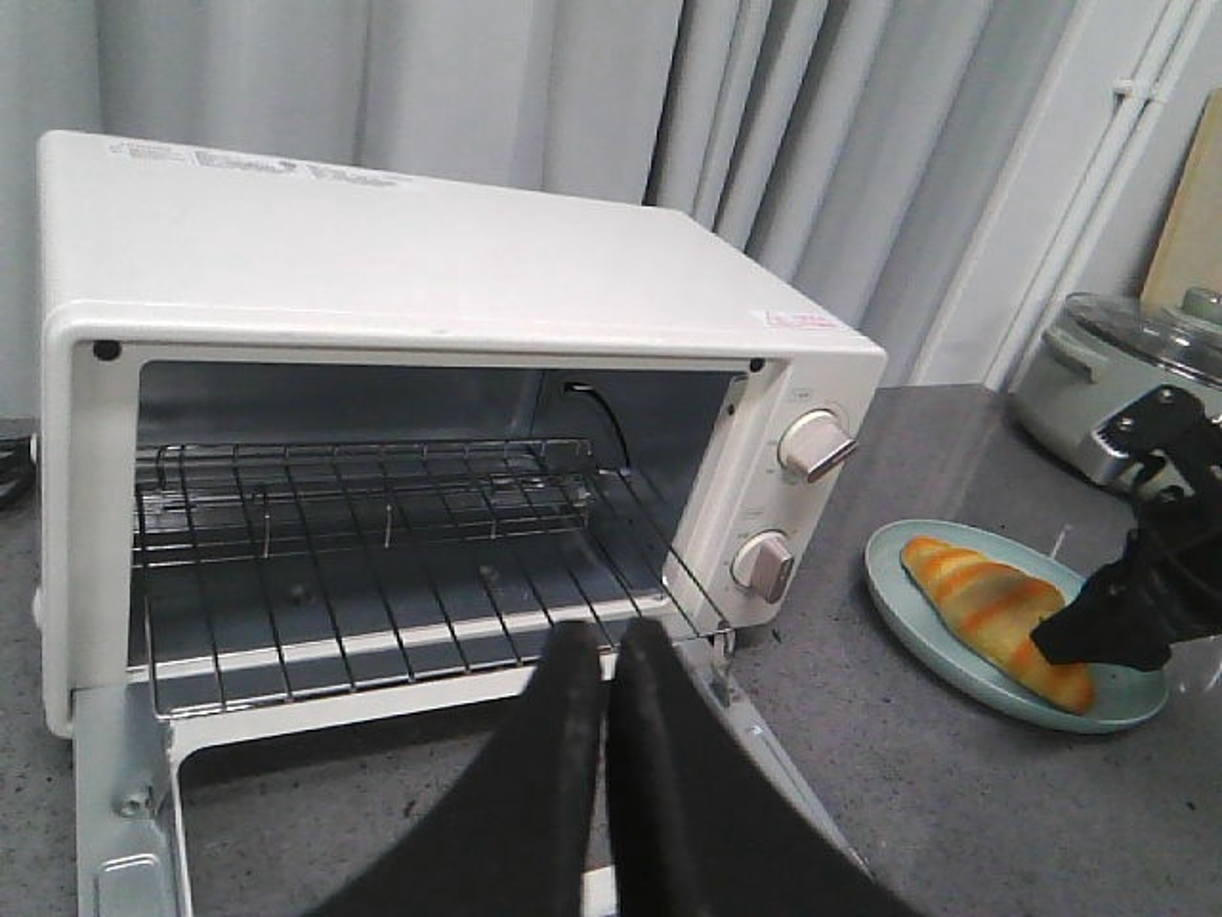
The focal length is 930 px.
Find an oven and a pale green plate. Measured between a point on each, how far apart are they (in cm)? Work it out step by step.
Oven: at (379, 425), depth ≈ 57.6 cm
Pale green plate: at (1131, 696), depth ≈ 58.4 cm
Difference in the image plane ≈ 49.3 cm
Depth difference = 58.4 − 57.6 = 0.8 cm
Distance = √(difference in the image plane² + depth difference²) = √(49.3² + 0.8²) = 49.3 cm
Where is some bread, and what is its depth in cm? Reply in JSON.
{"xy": [986, 600], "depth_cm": 59.4}
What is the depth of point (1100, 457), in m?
0.479
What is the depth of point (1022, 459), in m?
0.892
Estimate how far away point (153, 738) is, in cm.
35.3
